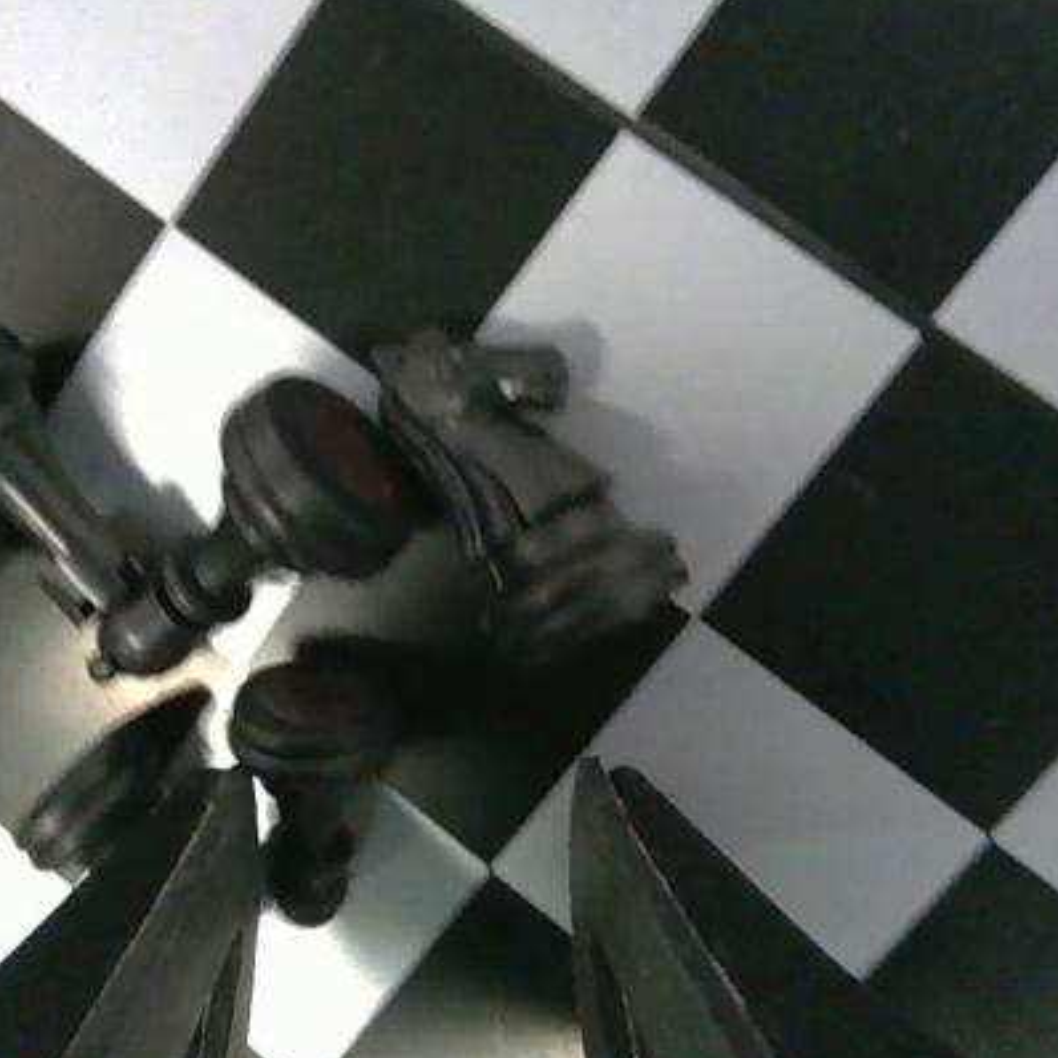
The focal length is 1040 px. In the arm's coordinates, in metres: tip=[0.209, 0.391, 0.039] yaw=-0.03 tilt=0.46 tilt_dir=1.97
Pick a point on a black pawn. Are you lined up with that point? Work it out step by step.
Black pawn: at (309, 719)
Going straight down, the gripper lands at: (425, 806)
Offset right in the image ~ -0.008 m
Offset up in the image ~ 0.011 m
Image right, in the arm's axes = (cos(yaw), sin(yaw)) = (cos(-0.03), sin(-0.03)) = (1.000, -0.030)
Image up, in the arm's axes = (-sin(yaw), cos(yaw)) = (0.030, 1.000)
Move = offset right * image right + offset up * image up = -0.008 * (1.000, -0.030) + 0.011 * (0.030, 1.000) = (-0.008, 0.011) m
New position = tip + move = (0.209, 0.391) + (-0.008, 0.011) = (0.201, 0.402) m
Length of the move = sqrt((-0.008)**2 + 0.011**2) = 0.014 m
Lined up (within 0.02 m)? 0.014 < 0.02, so yes
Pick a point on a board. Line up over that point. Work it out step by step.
Board: at (830, 123)
Going straight down, the gripper lands at: (425, 806)
Offset right in the image ~ 0.036 m
Offset up in the image ~ 0.064 m
Image right, in the arm's axes = (cos(yaw), sin(yaw)) = (cos(-0.03), sin(-0.03)) = (1.000, -0.030)
Image up, in the arm's axes = (-sin(yaw), cos(yaw)) = (0.030, 1.000)
Move = offset right * image right + offset up * image up = 0.036 * (1.000, -0.030) + 0.064 * (0.030, 1.000) = (0.038, 0.063) m
New position = tip + move = (0.209, 0.391) + (0.038, 0.063) = (0.247, 0.454) m
Length of the move = sqrt(0.038**2 + 0.063**2) = 0.074 m
Lined up before the move (within 0.02 m)? 0.074 >= 0.02, so no
